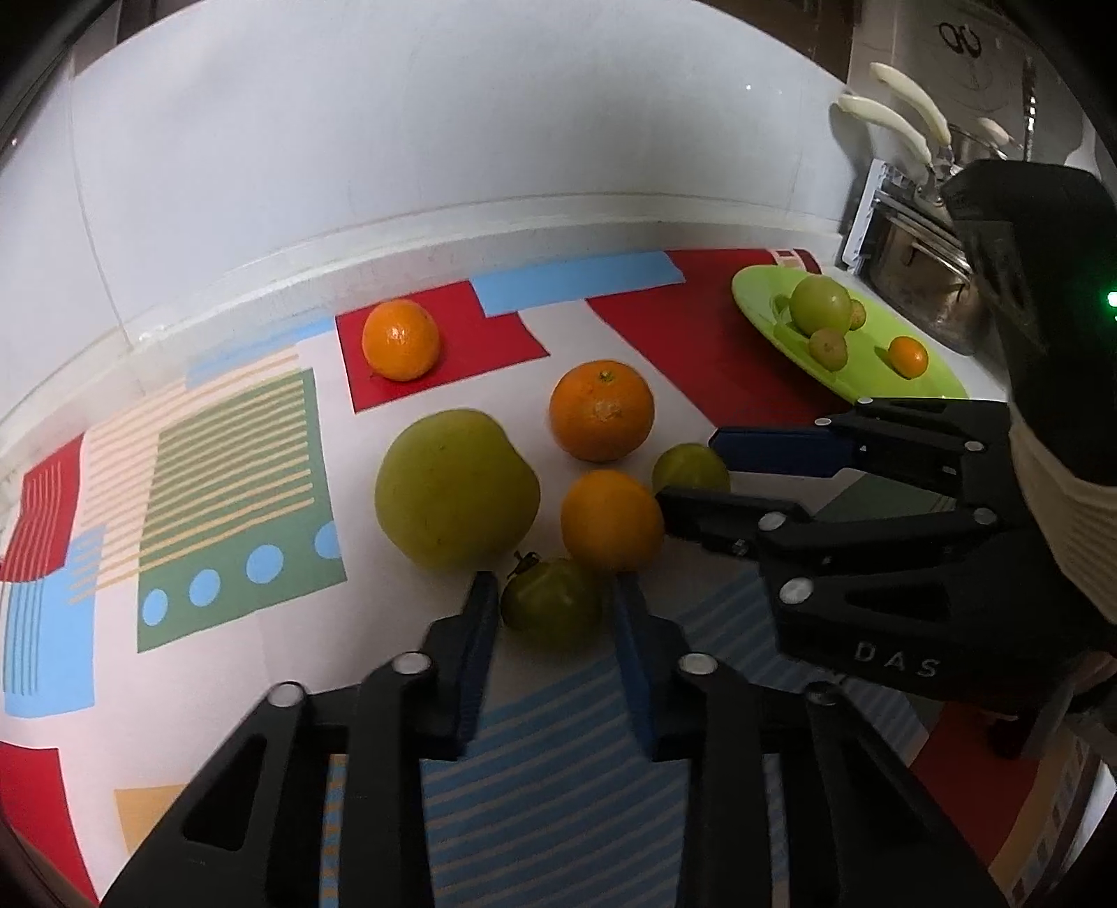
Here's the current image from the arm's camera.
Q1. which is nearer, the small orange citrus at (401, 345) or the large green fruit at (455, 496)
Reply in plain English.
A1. That's the large green fruit.

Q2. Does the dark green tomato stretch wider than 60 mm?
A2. no

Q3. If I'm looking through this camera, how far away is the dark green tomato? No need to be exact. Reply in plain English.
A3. The dark green tomato sits about 111 mm away.

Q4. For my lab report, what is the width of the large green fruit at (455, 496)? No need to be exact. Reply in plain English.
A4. Roughly 45 mm.

